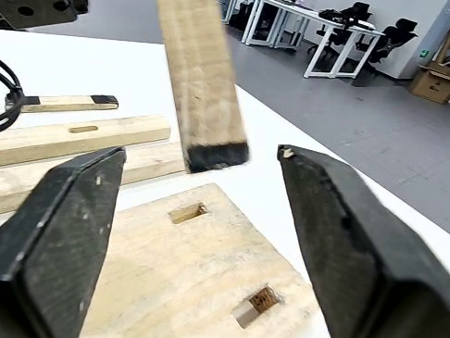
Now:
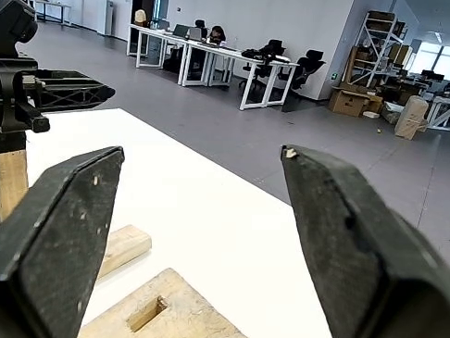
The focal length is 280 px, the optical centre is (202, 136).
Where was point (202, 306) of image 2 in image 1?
[241, 221]
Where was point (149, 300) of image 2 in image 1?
[191, 203]
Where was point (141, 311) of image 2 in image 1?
[182, 210]
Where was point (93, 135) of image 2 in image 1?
[155, 64]
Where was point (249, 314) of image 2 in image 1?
[287, 244]
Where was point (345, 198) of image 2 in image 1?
on the gripper
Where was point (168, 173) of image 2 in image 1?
hidden
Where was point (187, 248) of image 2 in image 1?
[232, 175]
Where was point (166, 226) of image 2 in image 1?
hidden
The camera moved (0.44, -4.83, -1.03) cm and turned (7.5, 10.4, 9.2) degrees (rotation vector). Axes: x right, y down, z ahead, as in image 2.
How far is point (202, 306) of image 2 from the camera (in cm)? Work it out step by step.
In image 1: (241, 221)
Lens distortion: small
With the camera's turn undone = (241, 221) rotated by (-7.5, -10.4, -9.2) degrees = (207, 258)
Parallax in y = 258 - 306 = -48 px
Pixels from centre = 258 - 136 = 122 px
Depth = (focal length × move down - pixels from centre × move ahead) / parallax = (280 × (-4.83) - 122 × (-1.03)) / (-48) = (-1352.4 - (-125.66)) / (-48) = -1226.74 / (-48) = 25.6 cm
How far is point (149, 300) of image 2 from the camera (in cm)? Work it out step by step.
In image 1: (191, 203)
Lens distortion: small
With the camera's turn undone = (191, 203) rotated by (-7.5, -10.4, -9.2) degrees = (153, 250)
Parallax in y = 250 - 300 = -50 px
Pixels from centre = 250 - 136 = 114 px
Depth = (focal length × move down - pixels from centre × move ahead) / parallax = (280 × (-4.83) - 114 × (-1.03)) / (-50) = (-1352.4 - (-117.42)) / (-50) = -1234.98 / (-50) = 24.7 cm
